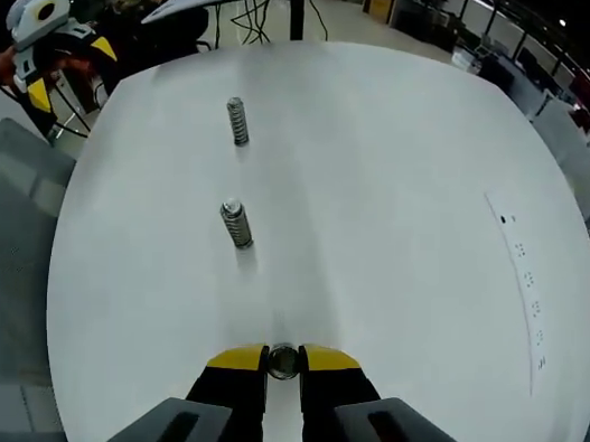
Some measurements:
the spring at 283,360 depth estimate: 0.104 metres
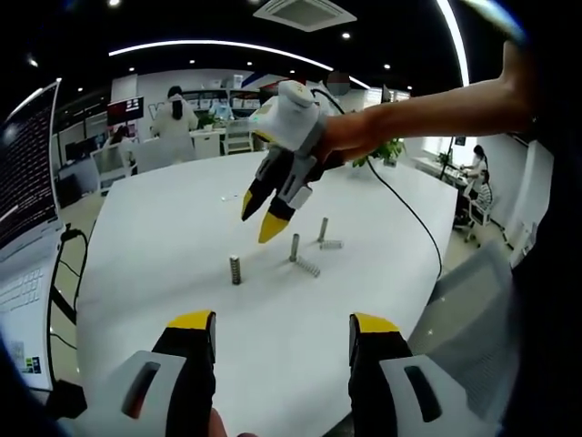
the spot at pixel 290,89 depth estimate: 0.157 metres
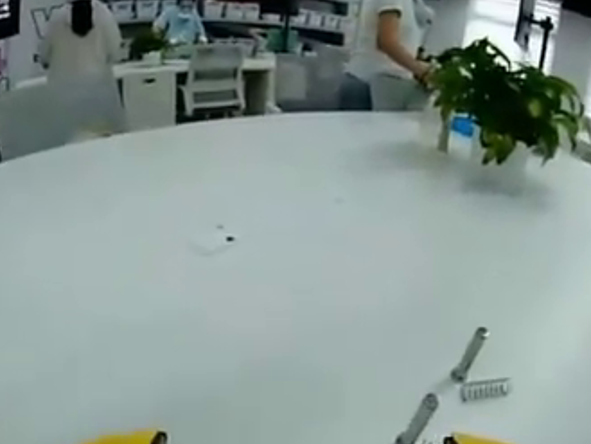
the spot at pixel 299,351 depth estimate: 0.322 metres
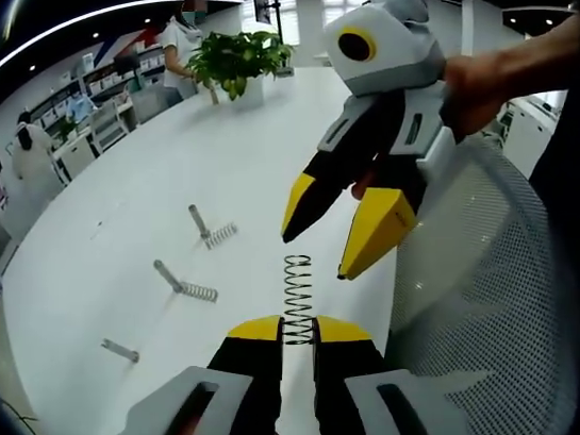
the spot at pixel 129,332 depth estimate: 0.215 metres
